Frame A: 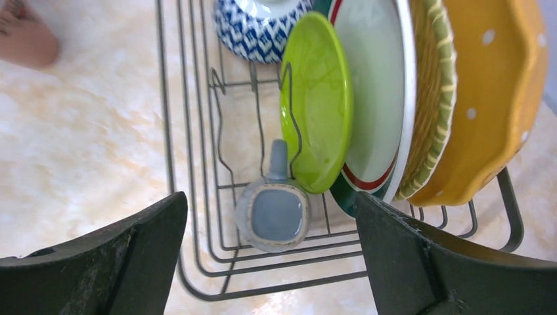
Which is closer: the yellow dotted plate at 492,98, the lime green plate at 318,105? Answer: The yellow dotted plate.
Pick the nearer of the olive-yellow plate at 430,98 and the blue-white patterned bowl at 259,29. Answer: The olive-yellow plate.
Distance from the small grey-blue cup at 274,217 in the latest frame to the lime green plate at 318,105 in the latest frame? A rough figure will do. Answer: 9 cm.
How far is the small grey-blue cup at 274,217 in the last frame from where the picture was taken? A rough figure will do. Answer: 20 cm.
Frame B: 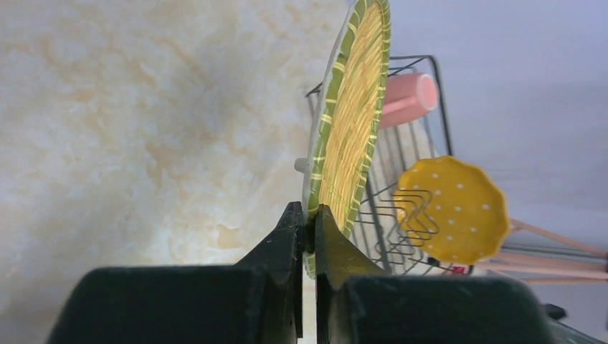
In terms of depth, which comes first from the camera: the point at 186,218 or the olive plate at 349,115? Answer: The olive plate at 349,115.
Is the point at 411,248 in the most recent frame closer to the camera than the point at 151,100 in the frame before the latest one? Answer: No.
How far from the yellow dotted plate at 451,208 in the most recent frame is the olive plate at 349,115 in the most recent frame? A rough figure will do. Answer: 42 cm.
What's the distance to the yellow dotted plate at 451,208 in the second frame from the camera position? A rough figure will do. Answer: 54 cm.
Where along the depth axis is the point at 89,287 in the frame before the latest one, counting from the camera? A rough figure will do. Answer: 7 cm.
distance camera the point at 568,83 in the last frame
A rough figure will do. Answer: 54 cm.
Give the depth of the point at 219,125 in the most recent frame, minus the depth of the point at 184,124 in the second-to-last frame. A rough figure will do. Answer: 7 cm.
